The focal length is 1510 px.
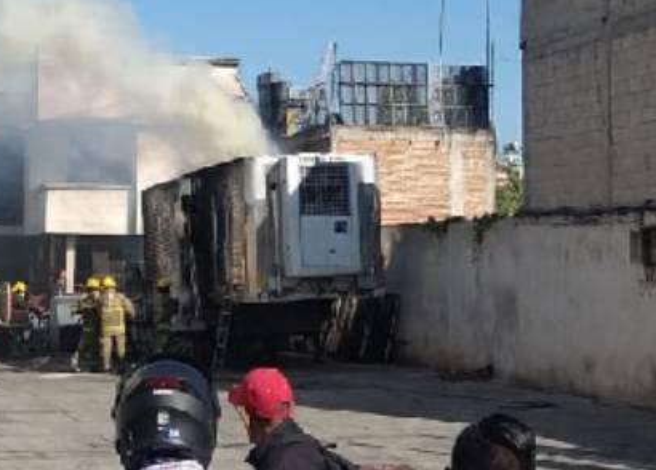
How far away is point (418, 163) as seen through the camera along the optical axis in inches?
1527

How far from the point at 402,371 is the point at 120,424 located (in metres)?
21.7

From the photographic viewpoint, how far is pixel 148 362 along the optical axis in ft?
11.9

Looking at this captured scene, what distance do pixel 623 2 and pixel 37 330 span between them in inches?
545

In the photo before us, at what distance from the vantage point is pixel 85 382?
77.6 ft

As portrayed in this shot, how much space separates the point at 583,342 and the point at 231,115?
69.3ft

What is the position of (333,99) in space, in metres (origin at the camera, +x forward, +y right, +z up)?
(40.16, 0.15, 3.59)

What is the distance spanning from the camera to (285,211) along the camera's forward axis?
23914mm

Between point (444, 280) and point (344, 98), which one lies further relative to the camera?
point (344, 98)

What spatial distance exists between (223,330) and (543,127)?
21.3 ft

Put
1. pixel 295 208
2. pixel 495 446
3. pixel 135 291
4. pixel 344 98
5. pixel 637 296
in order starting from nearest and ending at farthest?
pixel 495 446 < pixel 637 296 < pixel 295 208 < pixel 135 291 < pixel 344 98

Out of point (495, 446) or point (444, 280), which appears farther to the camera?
point (444, 280)

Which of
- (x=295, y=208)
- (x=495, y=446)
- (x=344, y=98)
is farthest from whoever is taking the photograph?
(x=344, y=98)

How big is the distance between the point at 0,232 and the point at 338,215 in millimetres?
23236

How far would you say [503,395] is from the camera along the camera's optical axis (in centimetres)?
2088

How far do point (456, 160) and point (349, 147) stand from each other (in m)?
3.07

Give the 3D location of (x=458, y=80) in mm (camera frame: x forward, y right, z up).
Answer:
(41870, 3598, 4264)

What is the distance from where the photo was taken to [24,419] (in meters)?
17.9

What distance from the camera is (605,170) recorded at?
79.4ft

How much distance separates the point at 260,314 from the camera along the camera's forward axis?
25.3 meters

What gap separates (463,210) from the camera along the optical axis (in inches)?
1533

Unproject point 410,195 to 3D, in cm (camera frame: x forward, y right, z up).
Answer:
(3868, 210, 100)

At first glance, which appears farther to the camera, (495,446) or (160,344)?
(160,344)
